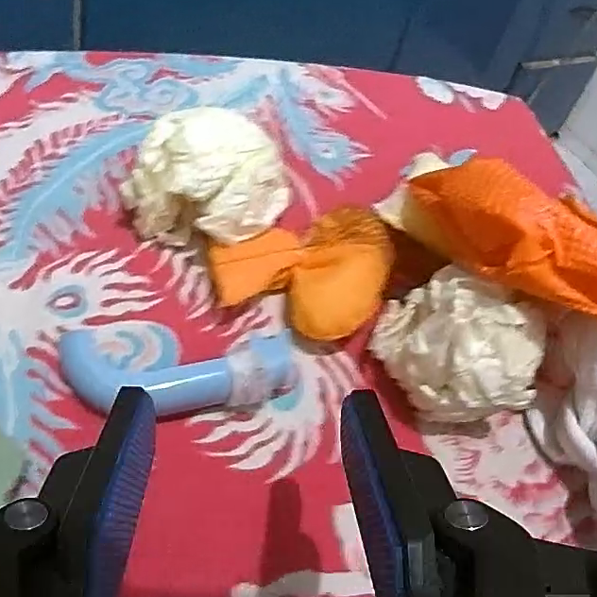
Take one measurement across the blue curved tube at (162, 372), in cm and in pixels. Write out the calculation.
Real size ≈ 7.4 cm
Opposite edges: (61, 370), (295, 376)
Size in pixels = sqrt((295 - 61)^2 + (376 - 370)^2) = 234 px
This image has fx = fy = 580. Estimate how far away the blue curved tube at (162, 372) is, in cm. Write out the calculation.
Distance from the camera = focal length * real size / size in pixels = 580 * 7.4 / 234 = 18.3 cm
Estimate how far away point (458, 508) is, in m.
0.078
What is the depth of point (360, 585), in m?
0.154
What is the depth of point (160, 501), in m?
0.163
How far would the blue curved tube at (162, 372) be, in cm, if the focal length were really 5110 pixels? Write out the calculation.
Distance from the camera = focal length * real size / size in pixels = 5110 * 7.4 / 234 = 161.6 cm
